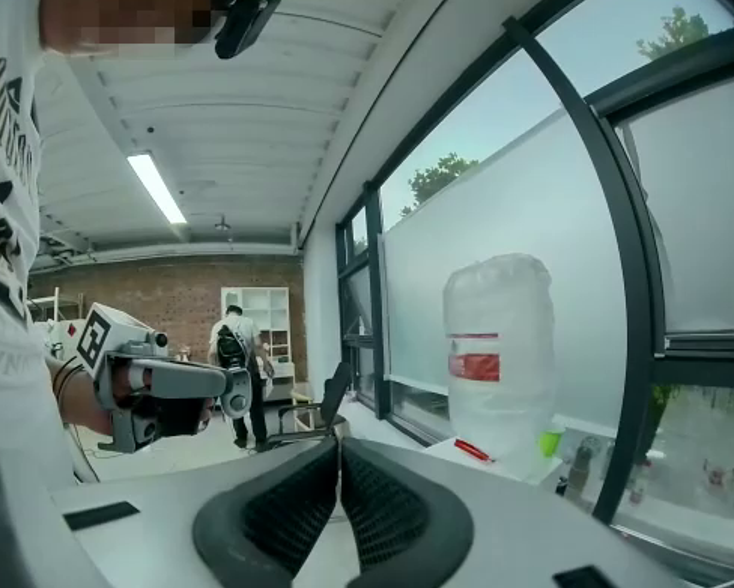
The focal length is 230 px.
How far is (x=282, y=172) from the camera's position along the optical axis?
2179 mm

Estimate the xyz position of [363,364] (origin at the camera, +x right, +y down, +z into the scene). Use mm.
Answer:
(-33, 779, 2415)

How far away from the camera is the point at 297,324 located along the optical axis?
3395 mm

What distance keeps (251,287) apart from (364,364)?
80.72 inches

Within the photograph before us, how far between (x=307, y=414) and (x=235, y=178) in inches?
97.01

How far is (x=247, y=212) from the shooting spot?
2759 mm

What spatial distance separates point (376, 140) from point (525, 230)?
1.311 metres

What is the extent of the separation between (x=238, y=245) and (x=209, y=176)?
1.239 metres

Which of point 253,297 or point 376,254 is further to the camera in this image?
point 253,297

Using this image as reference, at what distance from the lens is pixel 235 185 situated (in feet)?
7.227

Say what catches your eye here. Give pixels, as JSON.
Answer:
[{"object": "person", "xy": [253, 337]}]

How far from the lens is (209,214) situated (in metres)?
2.573

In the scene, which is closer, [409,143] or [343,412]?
[409,143]

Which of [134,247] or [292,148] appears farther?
[134,247]

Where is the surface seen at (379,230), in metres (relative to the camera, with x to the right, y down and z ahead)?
(0.120, -0.574, 2.058)

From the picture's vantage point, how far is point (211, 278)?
299.8cm

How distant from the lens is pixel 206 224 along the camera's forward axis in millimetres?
2786

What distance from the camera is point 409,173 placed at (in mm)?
1679
